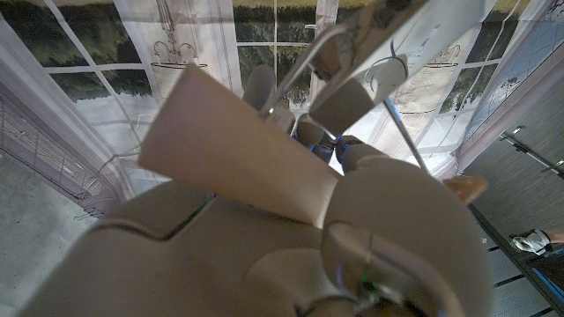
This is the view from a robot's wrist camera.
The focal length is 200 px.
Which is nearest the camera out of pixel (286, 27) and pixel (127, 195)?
pixel (286, 27)
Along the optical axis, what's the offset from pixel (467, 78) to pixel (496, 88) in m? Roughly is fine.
0.14 m
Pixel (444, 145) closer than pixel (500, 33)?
nope
